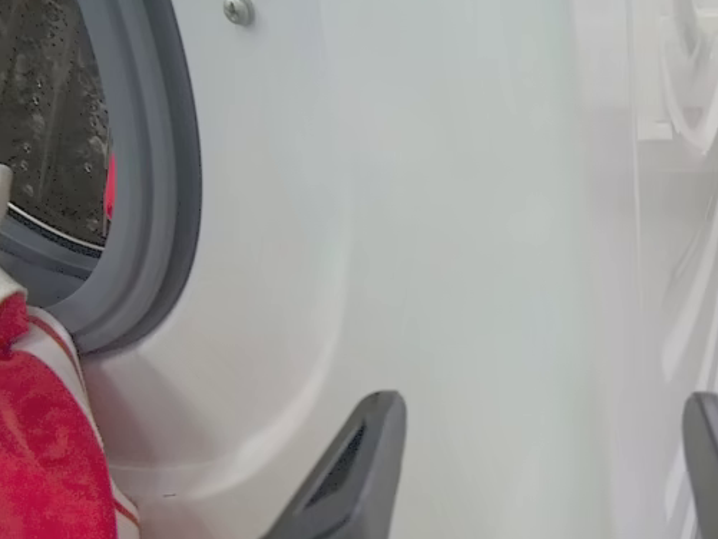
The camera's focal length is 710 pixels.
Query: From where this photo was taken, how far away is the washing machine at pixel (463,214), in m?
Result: The camera is separated from the washing machine at pixel (463,214) by 0.175 metres.
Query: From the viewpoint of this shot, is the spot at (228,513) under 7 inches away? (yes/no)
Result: no
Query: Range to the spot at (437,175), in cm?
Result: The distance between the lens and the spot at (437,175) is 17.3 centimetres.
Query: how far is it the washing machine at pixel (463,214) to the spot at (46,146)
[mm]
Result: The washing machine at pixel (463,214) and the spot at (46,146) sit about 484 millimetres from each other.
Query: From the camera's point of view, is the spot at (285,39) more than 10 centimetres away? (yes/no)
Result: yes
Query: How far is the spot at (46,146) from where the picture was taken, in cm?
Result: Relative to the camera, the spot at (46,146) sits at a depth of 58.0 centimetres.
